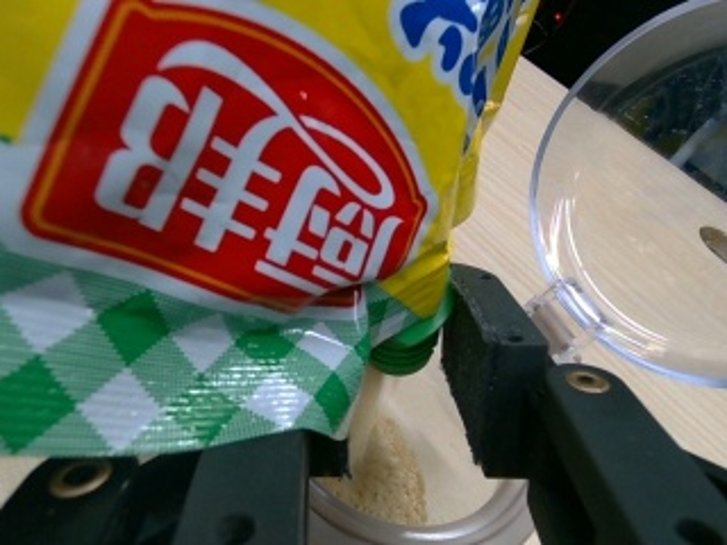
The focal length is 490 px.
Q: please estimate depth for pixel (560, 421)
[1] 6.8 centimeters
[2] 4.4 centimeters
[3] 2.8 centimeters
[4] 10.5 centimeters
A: [1]
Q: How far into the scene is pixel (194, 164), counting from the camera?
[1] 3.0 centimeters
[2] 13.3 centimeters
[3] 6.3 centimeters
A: [3]
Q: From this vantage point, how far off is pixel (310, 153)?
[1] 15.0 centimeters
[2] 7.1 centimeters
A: [2]
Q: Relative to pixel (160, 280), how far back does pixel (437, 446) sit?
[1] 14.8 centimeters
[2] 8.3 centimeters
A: [1]
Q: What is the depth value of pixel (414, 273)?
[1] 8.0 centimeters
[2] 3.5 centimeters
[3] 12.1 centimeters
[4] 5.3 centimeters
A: [1]
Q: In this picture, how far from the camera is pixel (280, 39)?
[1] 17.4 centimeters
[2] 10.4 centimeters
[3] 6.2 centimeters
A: [3]
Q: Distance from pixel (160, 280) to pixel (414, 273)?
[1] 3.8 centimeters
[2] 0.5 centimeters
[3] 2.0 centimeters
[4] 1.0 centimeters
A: [1]
